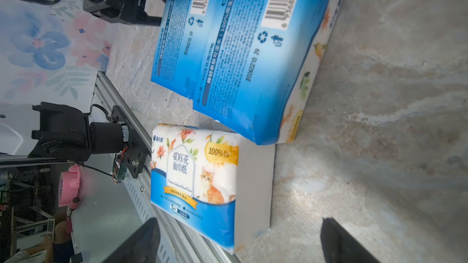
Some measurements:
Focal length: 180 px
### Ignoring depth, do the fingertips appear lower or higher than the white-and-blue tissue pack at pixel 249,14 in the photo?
In the photo, the fingertips appear lower than the white-and-blue tissue pack at pixel 249,14.

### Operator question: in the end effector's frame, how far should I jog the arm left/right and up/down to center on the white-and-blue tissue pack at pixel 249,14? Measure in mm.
The gripper should go 2 millimeters to the right and 95 millimeters up.

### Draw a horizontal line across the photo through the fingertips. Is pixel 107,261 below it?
Yes.

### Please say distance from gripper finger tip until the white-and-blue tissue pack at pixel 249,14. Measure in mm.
About 135 millimeters straight-line.

